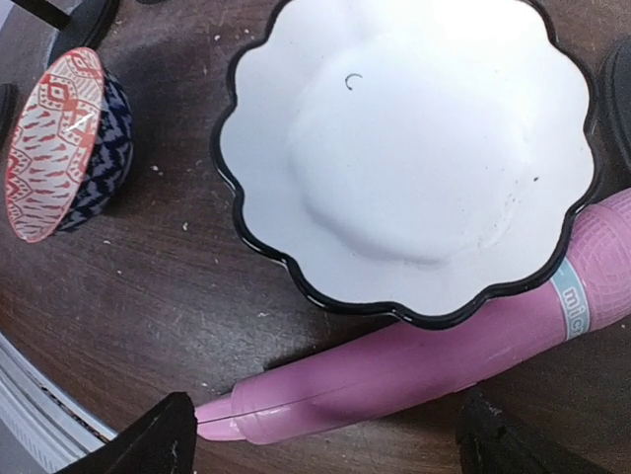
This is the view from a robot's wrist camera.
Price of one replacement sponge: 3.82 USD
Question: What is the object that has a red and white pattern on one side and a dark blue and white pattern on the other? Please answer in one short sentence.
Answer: It is a small bowl.

Question: Determine whether the red patterned dish at (59, 148) is located at a distance greater than 40 cm from the camera.
Answer: no

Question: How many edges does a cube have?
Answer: Twelve edges

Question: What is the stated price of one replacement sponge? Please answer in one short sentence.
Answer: The stated price of one replacement sponge is 3.82 USD.

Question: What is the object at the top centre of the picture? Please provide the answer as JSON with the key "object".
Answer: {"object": "white dish with a scalloped black rim"}

Question: What is the distance between the camera and the pink microphone at (414, 370) (cm)?
Answer: 10.1 cm

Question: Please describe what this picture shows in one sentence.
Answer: The picture shows a white dish with a dark scalloped rim, a small patterned bowl lying on its side, and a long pink object on a dark wooden surface, with parts of a gripper visible at the edge.

